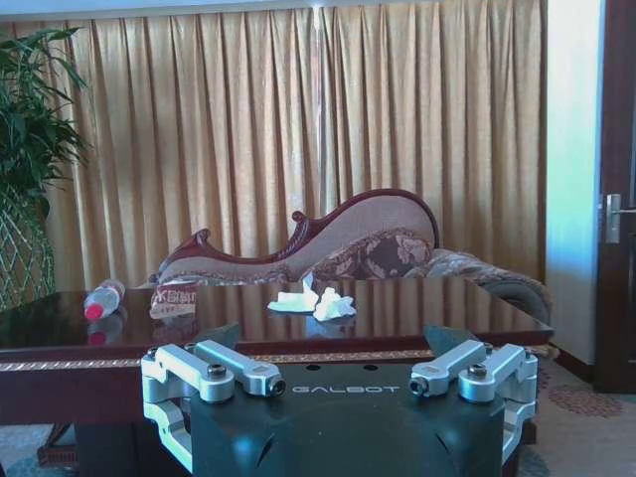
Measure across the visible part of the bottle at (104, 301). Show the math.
Physical size: about 6.5 cm
Endpoints: (93, 290), (113, 310)
Apparent size = sqrt((113 - 93)^2 + (310 - 290)^2) = 28 px
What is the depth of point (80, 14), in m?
2.562
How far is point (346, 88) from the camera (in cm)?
273.1
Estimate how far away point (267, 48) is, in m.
2.682
